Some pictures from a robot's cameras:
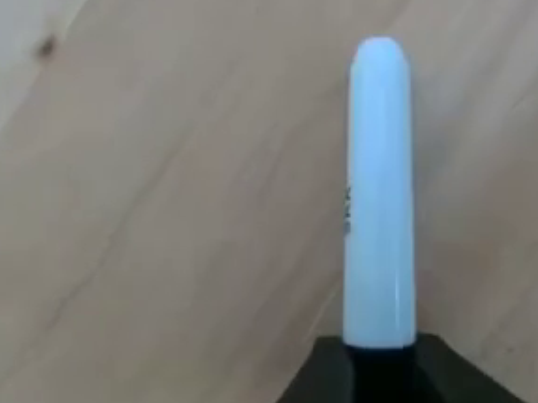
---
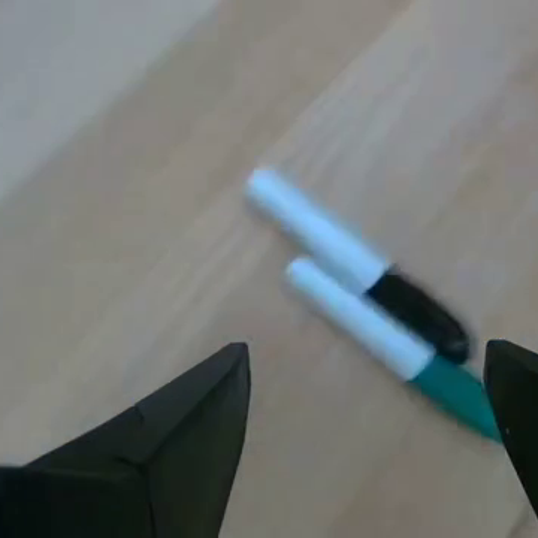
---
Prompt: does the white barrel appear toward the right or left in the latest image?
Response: Right

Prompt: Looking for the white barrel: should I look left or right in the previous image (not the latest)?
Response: Right

